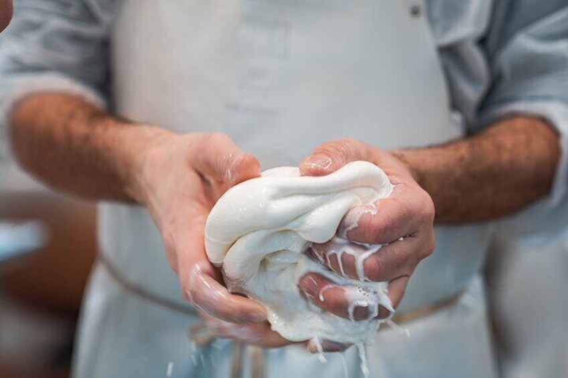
[request] What's the camera's distance to the stretched mozzarella? Report lengths in meters. No need to be exact.
[reply] approximately 0.66 m
[request] If I'm looking through this camera, how far away is the point at (268, 23)? Report lengths in meters. No need to be exact.
[reply] approximately 0.80 m
[request] Compute the depth of the point at (347, 190) in camera coordinates. Report lengths in meters. No need to be exact.
[reply] approximately 0.64 m
[request] Which one is closer to the lens, the point at (334, 168) or the point at (254, 90), in this image?
[reply] the point at (334, 168)
